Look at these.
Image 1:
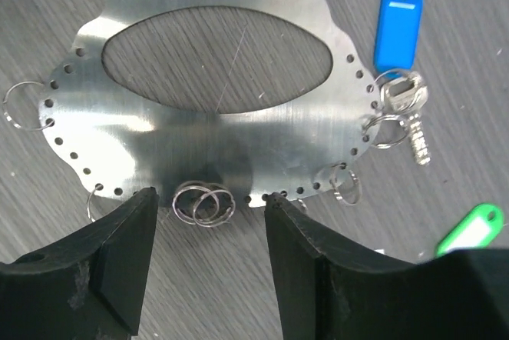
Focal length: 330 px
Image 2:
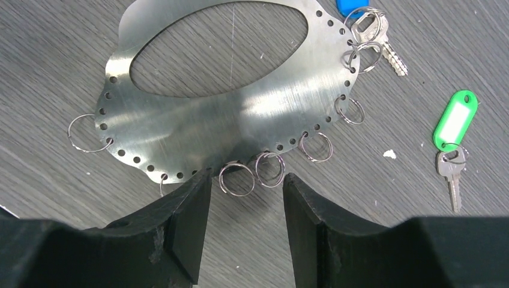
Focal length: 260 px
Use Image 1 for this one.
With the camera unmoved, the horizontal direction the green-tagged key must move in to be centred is left.
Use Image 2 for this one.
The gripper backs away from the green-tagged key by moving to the left.
